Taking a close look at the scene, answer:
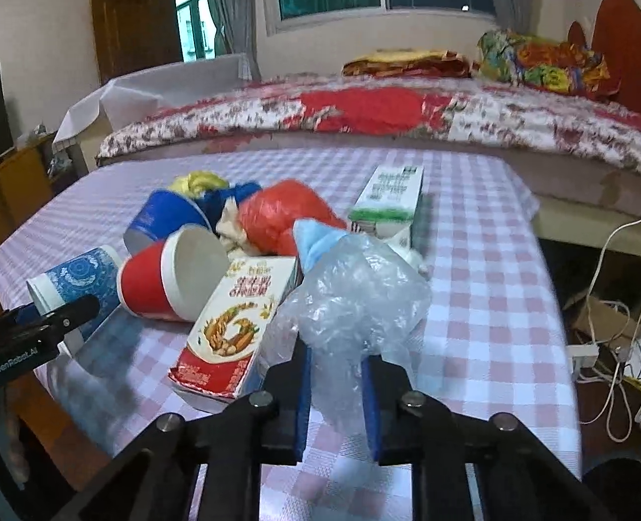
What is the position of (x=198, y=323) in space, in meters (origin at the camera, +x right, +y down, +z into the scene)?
(-0.076, 0.039, 0.176)

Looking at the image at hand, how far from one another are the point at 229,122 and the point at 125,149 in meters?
0.43

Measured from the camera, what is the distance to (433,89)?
553 millimetres

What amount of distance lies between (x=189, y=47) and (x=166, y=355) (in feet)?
10.45

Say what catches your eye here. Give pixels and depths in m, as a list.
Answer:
- red cup [171,281]: 0.180 m
- bed [405,113]: 0.484 m
- green-white carton [390,196]: 0.260 m
- red bag [280,212]: 0.230 m
- blue patterned cup [77,281]: 0.178 m
- power strip [585,352]: 0.477 m

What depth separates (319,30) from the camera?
168.9 cm

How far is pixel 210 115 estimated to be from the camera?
64.7cm

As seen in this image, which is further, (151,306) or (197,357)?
(151,306)

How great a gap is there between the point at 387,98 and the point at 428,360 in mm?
510

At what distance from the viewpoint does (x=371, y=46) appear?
1.66 meters

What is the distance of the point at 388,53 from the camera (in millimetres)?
1022

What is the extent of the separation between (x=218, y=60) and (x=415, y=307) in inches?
73.81

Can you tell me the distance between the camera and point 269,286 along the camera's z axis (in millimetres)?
191

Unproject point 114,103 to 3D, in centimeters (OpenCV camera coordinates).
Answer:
(-80.5, -60.3, 86.7)

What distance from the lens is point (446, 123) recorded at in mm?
454

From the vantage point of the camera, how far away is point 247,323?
169mm

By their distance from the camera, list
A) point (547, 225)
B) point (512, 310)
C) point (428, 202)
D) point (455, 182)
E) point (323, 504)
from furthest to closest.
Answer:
point (547, 225), point (455, 182), point (428, 202), point (512, 310), point (323, 504)

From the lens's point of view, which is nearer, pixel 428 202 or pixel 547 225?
pixel 428 202
